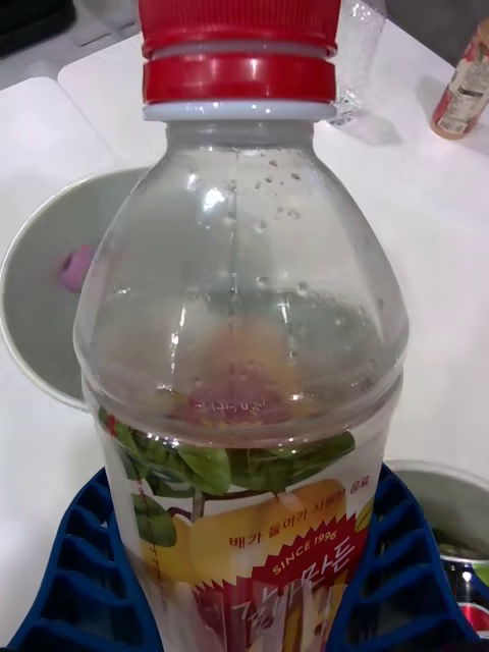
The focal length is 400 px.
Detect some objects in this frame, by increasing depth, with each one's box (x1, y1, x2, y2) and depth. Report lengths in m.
1. round metal bowl: [0, 168, 145, 410], 0.316 m
2. purple object: [58, 246, 94, 293], 0.349 m
3. clear plastic cup: [332, 0, 386, 125], 0.528 m
4. small juice bottle: [431, 18, 489, 140], 0.601 m

